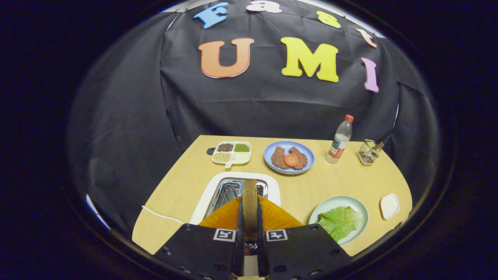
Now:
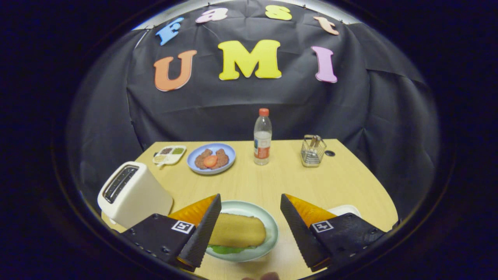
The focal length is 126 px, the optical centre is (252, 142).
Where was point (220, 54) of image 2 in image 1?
[282, 48]
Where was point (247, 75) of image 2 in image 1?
[309, 75]
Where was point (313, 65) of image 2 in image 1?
[363, 74]
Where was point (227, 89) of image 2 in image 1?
[288, 85]
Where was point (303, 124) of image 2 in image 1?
hidden
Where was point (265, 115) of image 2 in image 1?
[349, 121]
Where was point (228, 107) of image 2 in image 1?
[289, 104]
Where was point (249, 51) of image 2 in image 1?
[312, 52]
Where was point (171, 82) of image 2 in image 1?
[224, 69]
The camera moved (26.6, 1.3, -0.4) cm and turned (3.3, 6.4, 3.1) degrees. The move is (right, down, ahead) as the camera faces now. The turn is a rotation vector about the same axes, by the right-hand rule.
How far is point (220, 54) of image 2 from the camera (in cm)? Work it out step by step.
In image 1: (282, 48)
Lens distortion: too large to triangulate
Depth ≈ 53.0 cm
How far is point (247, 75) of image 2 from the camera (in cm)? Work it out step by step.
In image 1: (309, 75)
Lens distortion: too large to triangulate
Depth ≈ 61.6 cm
